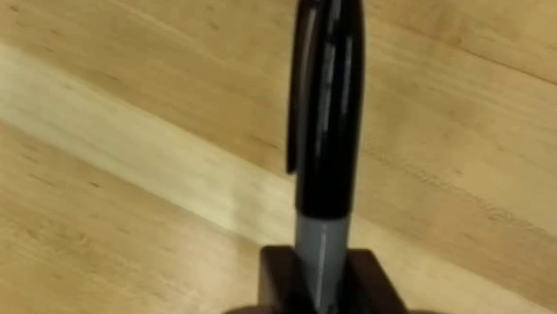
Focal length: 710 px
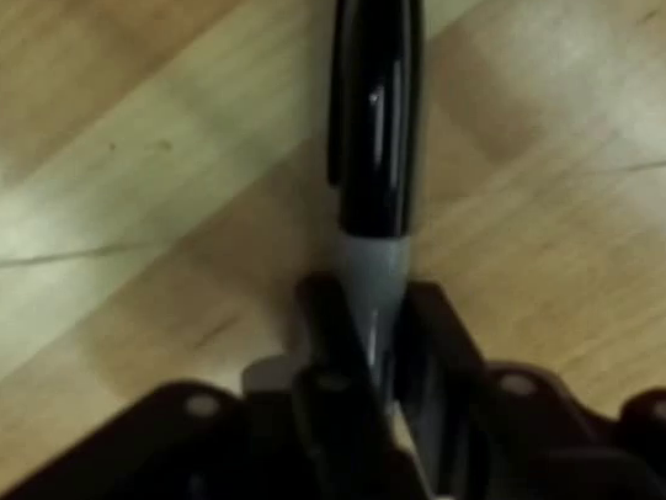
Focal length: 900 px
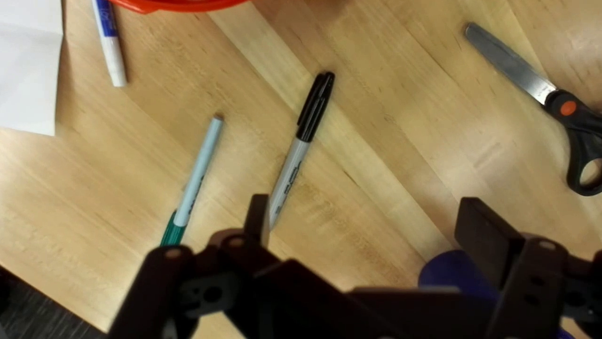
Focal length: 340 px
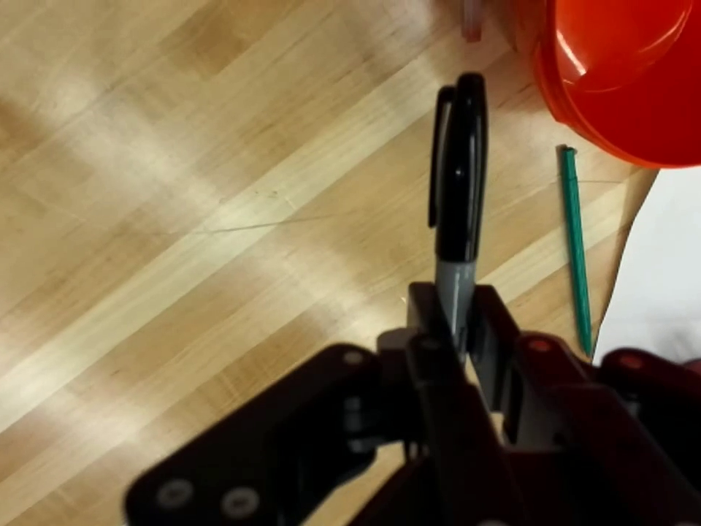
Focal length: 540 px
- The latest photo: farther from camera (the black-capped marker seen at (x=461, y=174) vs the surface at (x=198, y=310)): the surface at (x=198, y=310)
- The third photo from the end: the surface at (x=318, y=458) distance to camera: 10.3 centimetres
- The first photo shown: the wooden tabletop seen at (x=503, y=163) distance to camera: 27.2 centimetres
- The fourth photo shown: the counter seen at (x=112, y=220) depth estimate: 28.9 centimetres
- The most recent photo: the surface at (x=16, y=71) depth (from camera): 25.4 centimetres
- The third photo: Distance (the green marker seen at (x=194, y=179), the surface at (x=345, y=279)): 15.9 centimetres
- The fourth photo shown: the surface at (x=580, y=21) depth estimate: 27.1 centimetres
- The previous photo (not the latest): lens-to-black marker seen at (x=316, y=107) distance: 24.0 centimetres
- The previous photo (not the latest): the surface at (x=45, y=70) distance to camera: 22.5 centimetres
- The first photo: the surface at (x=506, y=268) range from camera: 28.0 centimetres
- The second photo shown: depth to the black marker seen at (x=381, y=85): 15.0 centimetres
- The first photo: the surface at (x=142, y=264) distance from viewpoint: 26.2 centimetres
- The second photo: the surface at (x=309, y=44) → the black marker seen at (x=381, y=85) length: 2.4 centimetres
